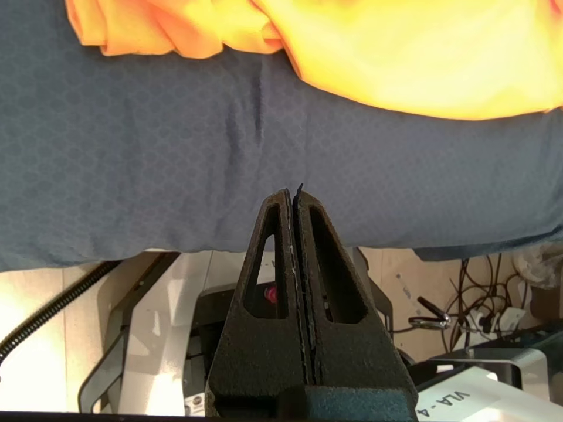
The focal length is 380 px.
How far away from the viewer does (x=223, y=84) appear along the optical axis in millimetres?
204

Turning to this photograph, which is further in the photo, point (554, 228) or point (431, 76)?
point (554, 228)

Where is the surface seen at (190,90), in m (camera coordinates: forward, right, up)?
(0.197, -0.048, 0.063)

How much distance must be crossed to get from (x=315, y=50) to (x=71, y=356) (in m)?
0.730

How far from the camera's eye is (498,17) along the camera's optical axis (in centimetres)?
30.4

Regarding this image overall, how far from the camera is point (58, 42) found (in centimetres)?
16.3

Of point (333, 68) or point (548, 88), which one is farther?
point (548, 88)

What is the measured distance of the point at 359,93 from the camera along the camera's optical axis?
24.6cm

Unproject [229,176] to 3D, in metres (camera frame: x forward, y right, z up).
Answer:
(0.230, -0.032, 0.021)

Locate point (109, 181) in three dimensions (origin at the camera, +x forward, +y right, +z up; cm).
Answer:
(19.8, -9.2, 1.6)

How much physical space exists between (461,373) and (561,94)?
27.9cm

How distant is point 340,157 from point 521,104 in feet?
0.557

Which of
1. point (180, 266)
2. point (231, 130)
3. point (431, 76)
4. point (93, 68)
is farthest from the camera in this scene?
point (180, 266)

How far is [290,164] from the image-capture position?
246mm

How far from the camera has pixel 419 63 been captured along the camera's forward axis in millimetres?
273

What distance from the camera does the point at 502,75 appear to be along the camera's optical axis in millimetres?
306

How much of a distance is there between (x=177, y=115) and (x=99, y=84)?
40 mm

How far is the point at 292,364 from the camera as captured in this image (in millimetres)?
75

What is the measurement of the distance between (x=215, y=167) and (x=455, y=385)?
1.057ft

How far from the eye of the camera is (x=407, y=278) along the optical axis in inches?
43.80

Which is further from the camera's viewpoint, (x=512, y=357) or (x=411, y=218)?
(x=512, y=357)

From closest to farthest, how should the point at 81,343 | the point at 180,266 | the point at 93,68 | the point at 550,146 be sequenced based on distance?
1. the point at 93,68
2. the point at 550,146
3. the point at 180,266
4. the point at 81,343
